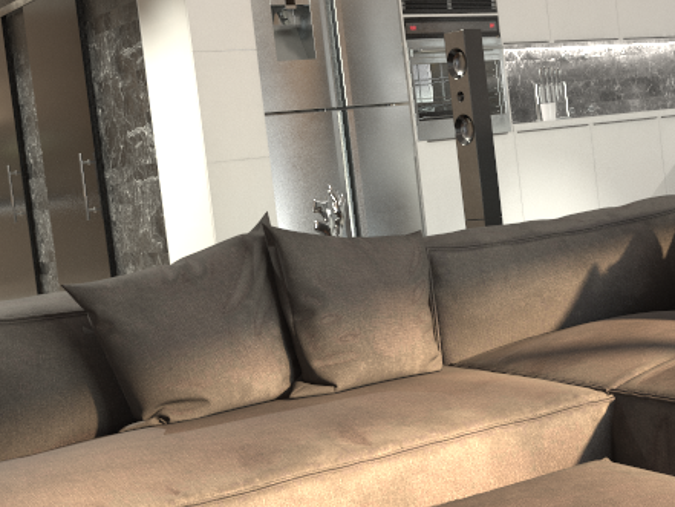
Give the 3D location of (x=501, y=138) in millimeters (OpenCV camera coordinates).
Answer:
(891, -632, 7420)

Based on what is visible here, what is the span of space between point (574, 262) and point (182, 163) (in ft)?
11.2

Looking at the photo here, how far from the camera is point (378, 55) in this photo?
6.96 metres

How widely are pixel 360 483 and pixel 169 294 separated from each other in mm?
678

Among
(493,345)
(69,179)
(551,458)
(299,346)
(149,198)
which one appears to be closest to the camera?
(551,458)

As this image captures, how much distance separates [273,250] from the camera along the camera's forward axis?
3.04 m

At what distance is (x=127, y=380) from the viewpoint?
2919mm

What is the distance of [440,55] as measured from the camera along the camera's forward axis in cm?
718

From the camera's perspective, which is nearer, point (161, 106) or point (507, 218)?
point (161, 106)

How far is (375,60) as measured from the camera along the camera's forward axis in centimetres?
694

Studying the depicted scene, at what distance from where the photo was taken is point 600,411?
8.94ft

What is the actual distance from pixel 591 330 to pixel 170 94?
3.81 metres

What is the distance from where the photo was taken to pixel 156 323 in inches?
115

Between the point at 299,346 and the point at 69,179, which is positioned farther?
the point at 69,179

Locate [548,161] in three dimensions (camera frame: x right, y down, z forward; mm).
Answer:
(1188, -521, 7624)

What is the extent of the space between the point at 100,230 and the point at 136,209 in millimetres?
540

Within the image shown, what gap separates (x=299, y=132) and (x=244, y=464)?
4293 millimetres

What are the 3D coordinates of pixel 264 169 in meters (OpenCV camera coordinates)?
(-0.33, -0.40, 6.57)

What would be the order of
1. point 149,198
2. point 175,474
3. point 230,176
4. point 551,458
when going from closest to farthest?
1. point 175,474
2. point 551,458
3. point 230,176
4. point 149,198

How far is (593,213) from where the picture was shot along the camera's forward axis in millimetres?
3719

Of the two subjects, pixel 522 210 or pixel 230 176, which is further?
pixel 522 210

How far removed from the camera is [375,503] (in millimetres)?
2502

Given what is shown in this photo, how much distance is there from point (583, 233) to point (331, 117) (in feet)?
10.9
